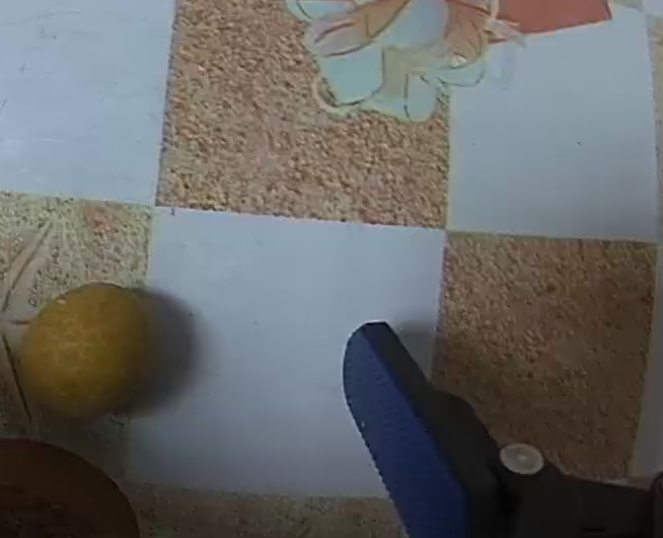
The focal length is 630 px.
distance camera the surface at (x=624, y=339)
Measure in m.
~0.154 m

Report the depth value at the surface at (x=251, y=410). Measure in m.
~0.134 m

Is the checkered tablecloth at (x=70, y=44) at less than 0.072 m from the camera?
nope

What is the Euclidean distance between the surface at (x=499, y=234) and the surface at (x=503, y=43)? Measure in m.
~0.046 m

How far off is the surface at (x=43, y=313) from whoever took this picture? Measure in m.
~0.110 m

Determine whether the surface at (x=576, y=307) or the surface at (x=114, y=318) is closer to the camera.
the surface at (x=114, y=318)

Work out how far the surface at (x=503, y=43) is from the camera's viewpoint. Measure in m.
~0.145 m

